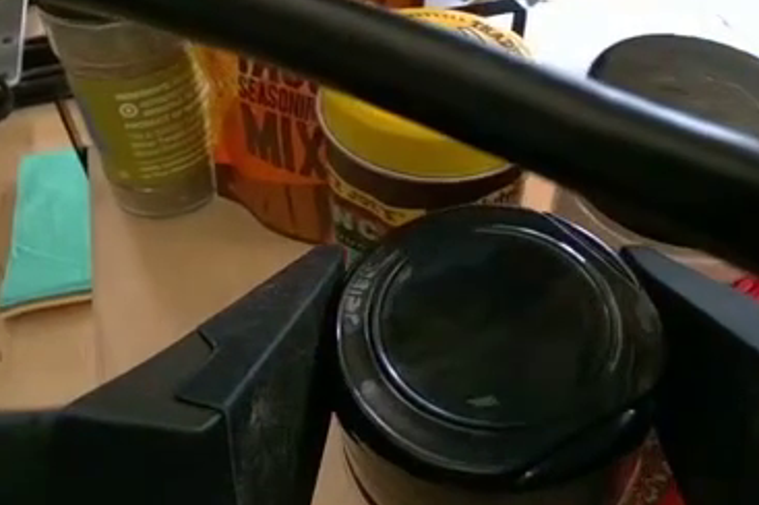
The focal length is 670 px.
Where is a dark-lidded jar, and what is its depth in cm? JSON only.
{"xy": [497, 332], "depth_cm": 9.1}
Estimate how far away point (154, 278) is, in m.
0.228
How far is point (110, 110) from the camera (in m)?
0.213
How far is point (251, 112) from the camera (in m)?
0.212
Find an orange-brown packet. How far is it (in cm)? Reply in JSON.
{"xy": [278, 129], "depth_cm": 21.1}
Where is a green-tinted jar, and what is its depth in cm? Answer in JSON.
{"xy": [141, 104], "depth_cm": 21.4}
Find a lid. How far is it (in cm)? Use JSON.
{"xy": [367, 373], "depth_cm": 8.7}
